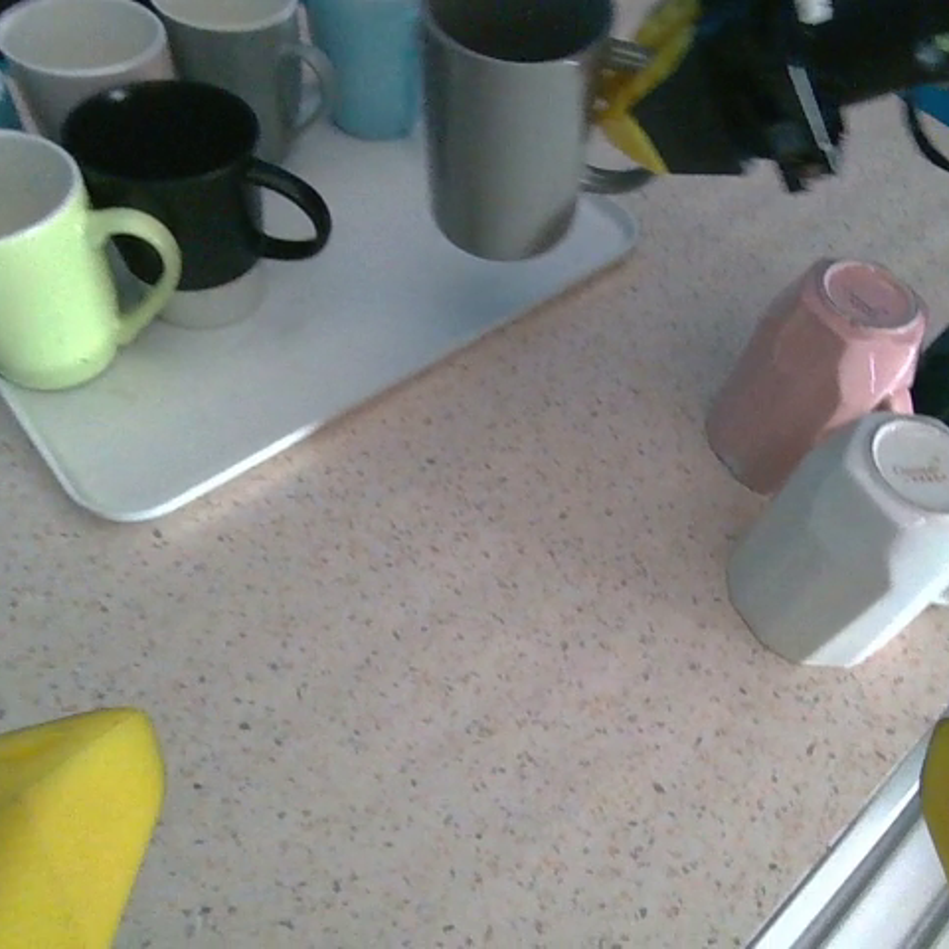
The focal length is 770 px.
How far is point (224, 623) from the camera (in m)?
0.341
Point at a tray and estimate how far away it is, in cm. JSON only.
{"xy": [192, 406], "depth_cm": 40.1}
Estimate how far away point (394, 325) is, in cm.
45.0
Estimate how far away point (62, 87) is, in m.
0.385
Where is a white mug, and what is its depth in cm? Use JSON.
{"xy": [876, 534], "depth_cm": 28.8}
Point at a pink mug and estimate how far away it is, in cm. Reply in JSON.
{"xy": [829, 356], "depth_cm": 34.4}
